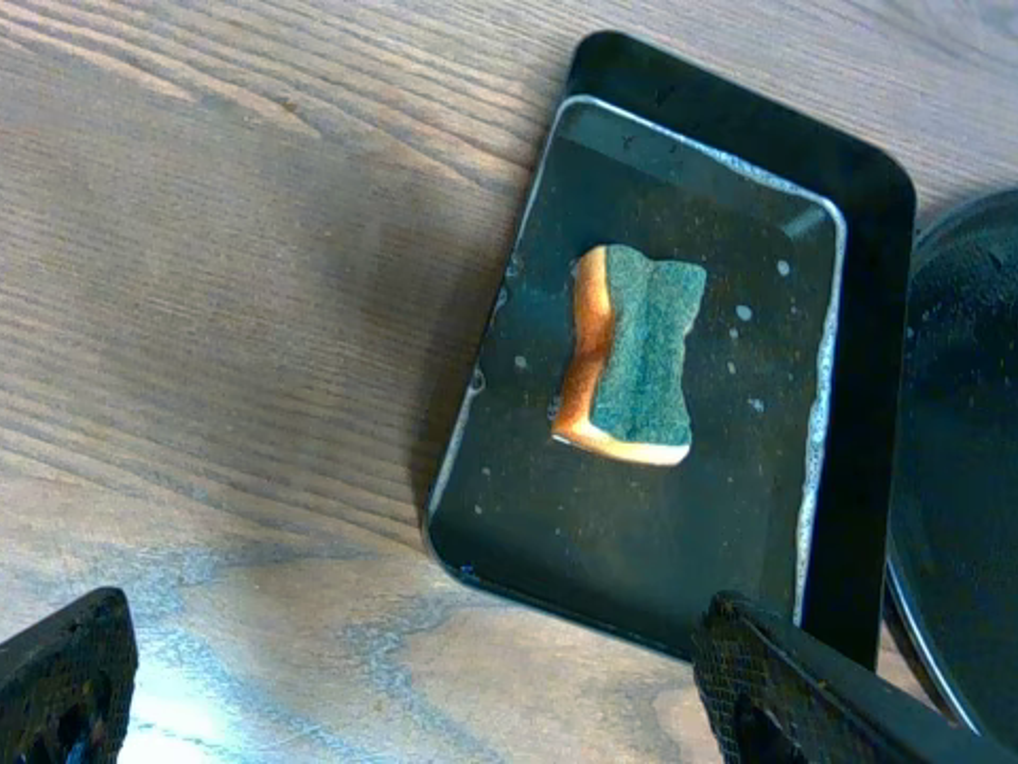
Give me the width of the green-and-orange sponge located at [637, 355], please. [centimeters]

5 centimeters

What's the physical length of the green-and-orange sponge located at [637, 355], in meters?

0.09 meters

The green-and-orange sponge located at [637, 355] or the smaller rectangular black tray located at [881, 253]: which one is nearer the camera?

the green-and-orange sponge

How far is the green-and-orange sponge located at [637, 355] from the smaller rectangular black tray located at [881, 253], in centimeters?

15 centimeters

